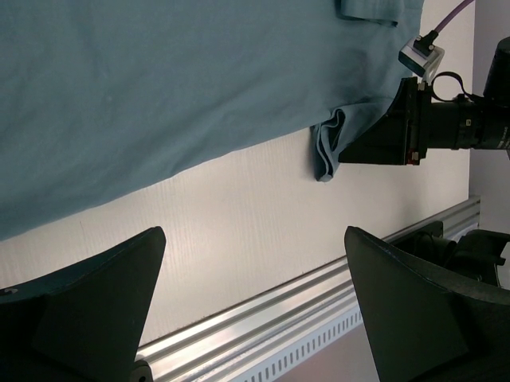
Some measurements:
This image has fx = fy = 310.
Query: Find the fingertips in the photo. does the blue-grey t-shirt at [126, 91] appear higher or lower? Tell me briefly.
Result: In the photo, the blue-grey t-shirt at [126, 91] appears higher than the fingertips.
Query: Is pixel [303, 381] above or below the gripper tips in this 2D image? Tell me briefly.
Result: Pixel [303, 381] appears below the gripper tips in the 2D image.
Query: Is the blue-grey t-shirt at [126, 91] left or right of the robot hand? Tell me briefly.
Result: Left, no doubt.
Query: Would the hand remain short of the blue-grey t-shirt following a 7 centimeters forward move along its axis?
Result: Yep
